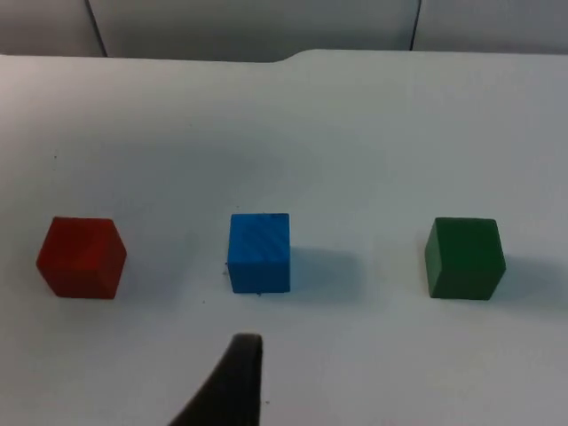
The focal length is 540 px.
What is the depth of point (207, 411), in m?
0.083
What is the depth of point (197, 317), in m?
0.452
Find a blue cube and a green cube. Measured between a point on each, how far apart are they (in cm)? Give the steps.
Blue cube: pixel (259, 253), depth ≈ 42.8 cm
Green cube: pixel (463, 257), depth ≈ 42.3 cm
Offset across the image ≈ 15.9 cm
Depth offset = 42.8 - 42.3 = 0.5 cm
Straight-line distance = sqrt(offset across the image^2 + depth offset^2) = sqrt(15.9^2 + 0.5^2) = 15.9 cm
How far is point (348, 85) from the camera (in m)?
0.630
